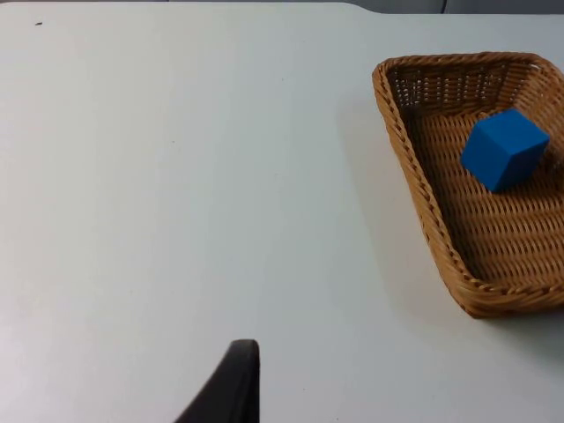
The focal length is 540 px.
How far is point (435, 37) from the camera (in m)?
0.71
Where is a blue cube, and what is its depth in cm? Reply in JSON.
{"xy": [504, 148], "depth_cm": 48.8}
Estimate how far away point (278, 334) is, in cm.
43.3
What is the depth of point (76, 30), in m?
0.69
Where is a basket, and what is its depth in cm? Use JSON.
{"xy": [413, 176], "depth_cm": 46.5}
